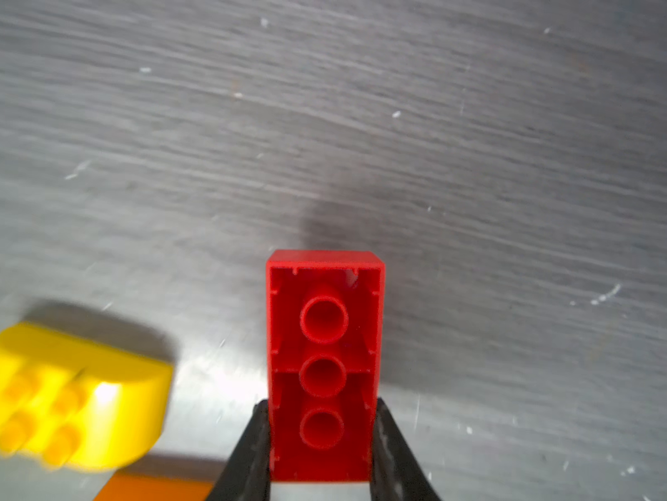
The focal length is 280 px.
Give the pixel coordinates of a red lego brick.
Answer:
(324, 329)

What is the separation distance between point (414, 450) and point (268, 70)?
143 millimetres

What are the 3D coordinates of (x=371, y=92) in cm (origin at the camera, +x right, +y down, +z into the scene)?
(1.3, -5.0, 9.7)

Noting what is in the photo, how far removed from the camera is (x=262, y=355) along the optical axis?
10.7 centimetres

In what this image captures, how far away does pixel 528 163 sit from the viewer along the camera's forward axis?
10.0 centimetres

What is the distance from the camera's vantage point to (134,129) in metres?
0.10

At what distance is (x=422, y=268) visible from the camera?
10.4 cm

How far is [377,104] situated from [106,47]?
9.6 cm

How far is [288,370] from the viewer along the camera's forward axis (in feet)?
0.25

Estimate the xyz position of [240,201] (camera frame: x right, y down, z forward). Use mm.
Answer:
(-34, -16, 101)

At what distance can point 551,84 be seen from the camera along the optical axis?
0.10m

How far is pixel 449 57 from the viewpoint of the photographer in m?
0.10

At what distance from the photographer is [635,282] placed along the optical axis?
0.343ft

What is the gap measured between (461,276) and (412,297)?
19mm

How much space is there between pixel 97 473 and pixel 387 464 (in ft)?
0.41
